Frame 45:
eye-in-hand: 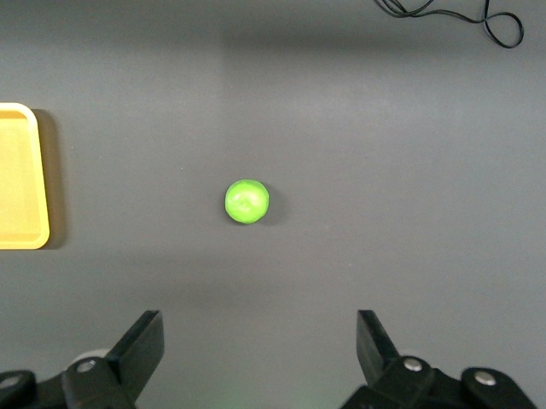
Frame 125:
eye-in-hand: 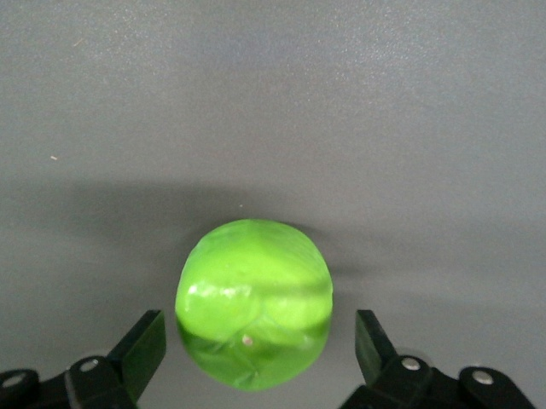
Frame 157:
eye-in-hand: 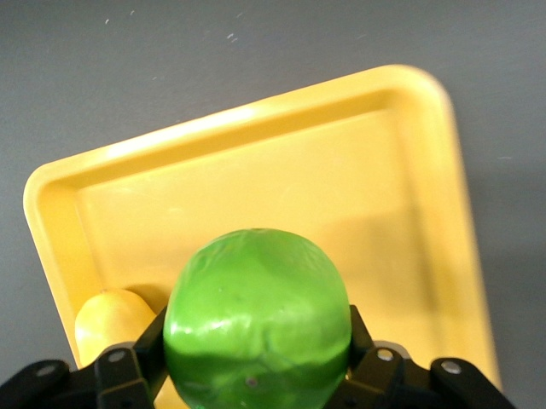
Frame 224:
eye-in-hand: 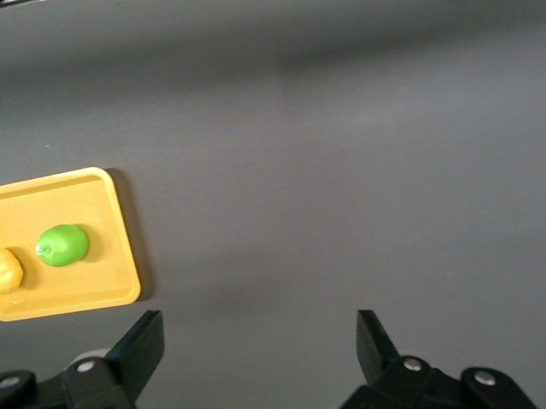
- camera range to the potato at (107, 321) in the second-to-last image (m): 0.243
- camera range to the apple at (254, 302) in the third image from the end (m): 0.136
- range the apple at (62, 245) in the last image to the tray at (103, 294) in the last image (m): 0.135
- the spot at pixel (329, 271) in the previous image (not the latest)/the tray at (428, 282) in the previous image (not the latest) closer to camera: spot at pixel (329, 271) in the previous image (not the latest)
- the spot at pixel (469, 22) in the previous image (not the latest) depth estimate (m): 0.218
